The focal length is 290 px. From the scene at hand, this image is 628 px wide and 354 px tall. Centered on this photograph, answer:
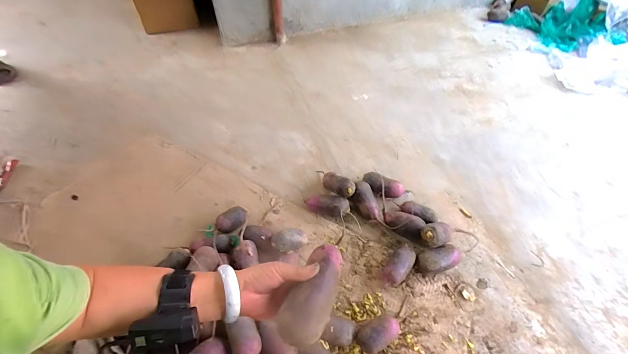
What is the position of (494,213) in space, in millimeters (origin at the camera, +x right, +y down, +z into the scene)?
(560, 113, 888)

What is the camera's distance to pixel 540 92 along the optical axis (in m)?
1.264

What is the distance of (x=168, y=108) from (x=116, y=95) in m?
0.330

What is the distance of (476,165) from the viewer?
3.274ft

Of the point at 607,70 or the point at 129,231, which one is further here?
the point at 607,70

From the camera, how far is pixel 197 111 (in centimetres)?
140.1

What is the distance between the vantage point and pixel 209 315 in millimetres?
370

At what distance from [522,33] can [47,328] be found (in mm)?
2119

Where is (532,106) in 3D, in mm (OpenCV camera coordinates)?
(931, -300, 1216)

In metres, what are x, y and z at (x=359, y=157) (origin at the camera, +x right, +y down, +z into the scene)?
(0.166, -0.073, 1.043)

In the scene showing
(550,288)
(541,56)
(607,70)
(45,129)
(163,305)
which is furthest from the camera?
(541,56)

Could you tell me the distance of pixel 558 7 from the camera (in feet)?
5.536

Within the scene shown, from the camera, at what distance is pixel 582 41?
1461 millimetres

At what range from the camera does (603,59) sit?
1360 mm

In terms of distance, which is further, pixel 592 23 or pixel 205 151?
pixel 592 23

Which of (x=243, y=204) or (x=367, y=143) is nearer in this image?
(x=243, y=204)

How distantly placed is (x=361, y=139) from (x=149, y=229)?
793mm

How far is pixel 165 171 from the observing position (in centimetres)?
99.4

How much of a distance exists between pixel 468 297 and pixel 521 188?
0.446m

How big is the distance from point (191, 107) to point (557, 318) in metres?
1.558

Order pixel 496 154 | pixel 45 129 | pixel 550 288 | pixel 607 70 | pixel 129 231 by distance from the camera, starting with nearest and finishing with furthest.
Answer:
pixel 550 288, pixel 129 231, pixel 496 154, pixel 45 129, pixel 607 70

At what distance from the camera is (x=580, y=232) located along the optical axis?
846mm

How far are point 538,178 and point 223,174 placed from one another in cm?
107.2
